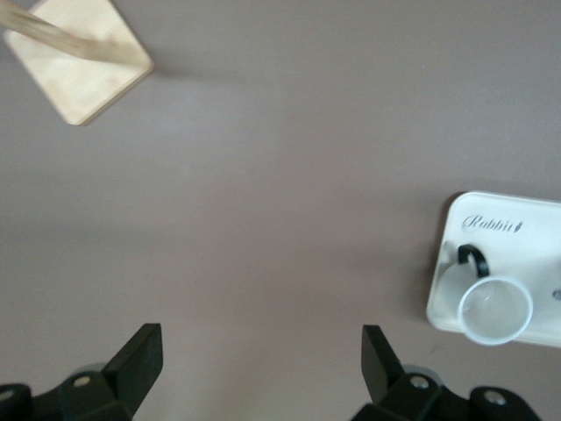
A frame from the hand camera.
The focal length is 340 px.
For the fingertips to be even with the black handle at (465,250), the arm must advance 32.6 centimeters.
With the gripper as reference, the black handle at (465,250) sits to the right.
